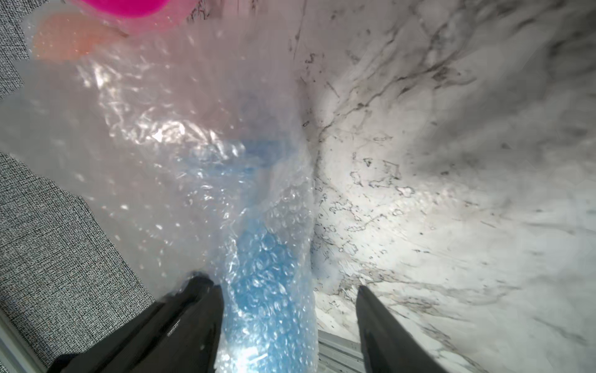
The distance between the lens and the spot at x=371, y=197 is 0.136 meters.
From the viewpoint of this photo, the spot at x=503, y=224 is 0.096 meters away.
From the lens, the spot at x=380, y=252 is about 0.153 meters away.
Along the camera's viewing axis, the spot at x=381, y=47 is 0.096 meters out.
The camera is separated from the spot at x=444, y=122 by 0.094 meters.
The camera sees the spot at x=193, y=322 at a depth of 0.072 meters.
